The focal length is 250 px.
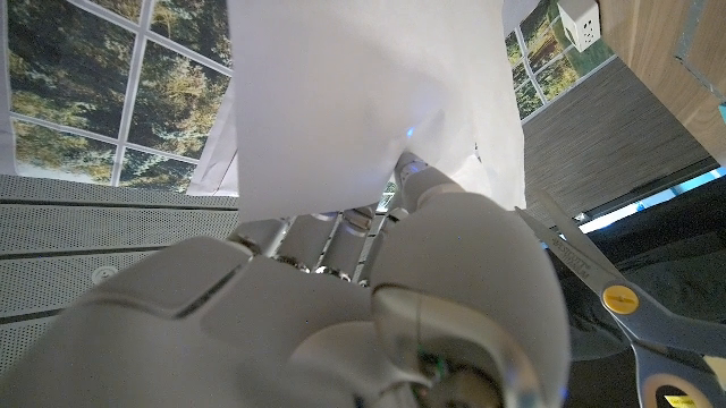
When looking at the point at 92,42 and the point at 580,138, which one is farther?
the point at 580,138

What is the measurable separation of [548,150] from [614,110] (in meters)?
0.356

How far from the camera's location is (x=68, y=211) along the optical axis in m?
0.987

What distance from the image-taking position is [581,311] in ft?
3.651

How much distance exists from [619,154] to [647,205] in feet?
0.982

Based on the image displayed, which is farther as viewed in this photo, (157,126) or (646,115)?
(646,115)

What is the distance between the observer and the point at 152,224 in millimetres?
1141

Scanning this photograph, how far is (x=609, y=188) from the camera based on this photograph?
152.7 cm

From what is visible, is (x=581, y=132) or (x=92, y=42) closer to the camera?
(x=92, y=42)

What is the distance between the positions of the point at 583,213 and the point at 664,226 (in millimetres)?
389

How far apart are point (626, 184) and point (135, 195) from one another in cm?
255.2

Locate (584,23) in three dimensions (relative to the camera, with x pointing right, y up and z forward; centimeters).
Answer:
(49.6, 40.1, 57.7)

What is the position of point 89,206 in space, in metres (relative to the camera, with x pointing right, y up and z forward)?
(-1.142, 0.022, 1.035)

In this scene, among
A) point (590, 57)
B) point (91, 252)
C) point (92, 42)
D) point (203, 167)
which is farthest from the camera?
point (91, 252)

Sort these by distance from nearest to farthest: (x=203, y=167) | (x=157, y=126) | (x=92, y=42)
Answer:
1. (x=92, y=42)
2. (x=157, y=126)
3. (x=203, y=167)

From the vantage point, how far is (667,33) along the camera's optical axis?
1.315ft

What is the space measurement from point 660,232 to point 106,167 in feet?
6.819

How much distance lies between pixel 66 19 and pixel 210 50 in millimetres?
151

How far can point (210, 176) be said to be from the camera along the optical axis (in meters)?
0.561

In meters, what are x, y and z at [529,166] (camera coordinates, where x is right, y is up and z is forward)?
(1.134, 0.303, 1.776)

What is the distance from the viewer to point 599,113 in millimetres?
1510

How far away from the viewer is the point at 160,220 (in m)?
1.165

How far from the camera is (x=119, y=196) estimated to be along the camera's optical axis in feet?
3.522
